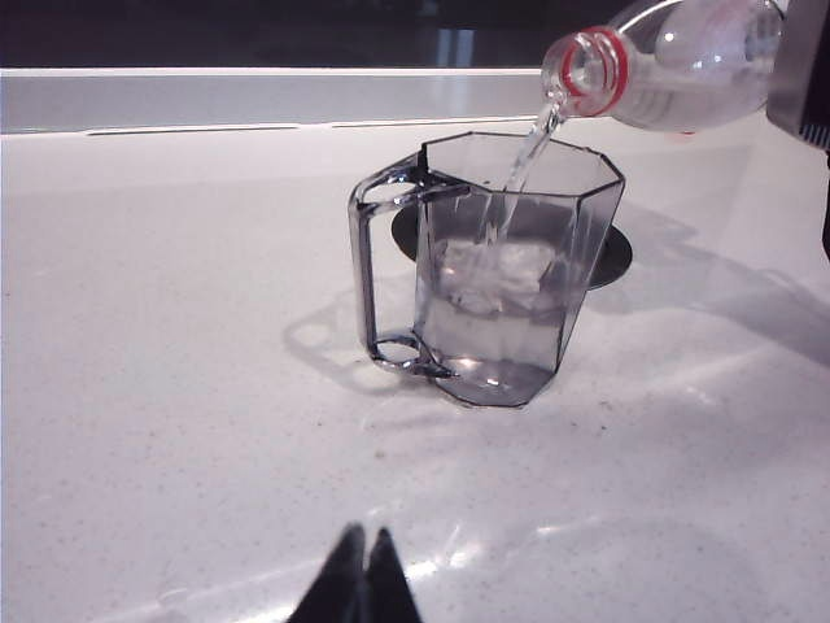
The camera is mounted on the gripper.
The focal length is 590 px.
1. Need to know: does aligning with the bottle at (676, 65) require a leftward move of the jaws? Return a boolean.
False
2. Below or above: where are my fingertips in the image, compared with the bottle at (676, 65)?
The fingertips appear below the bottle at (676, 65) in the image.
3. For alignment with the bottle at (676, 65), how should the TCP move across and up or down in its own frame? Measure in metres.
It's 0.113 metres to the right and 0.050 metres up in the gripper's frame.
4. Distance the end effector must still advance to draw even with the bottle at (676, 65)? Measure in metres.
Estimated 0.206 metres.
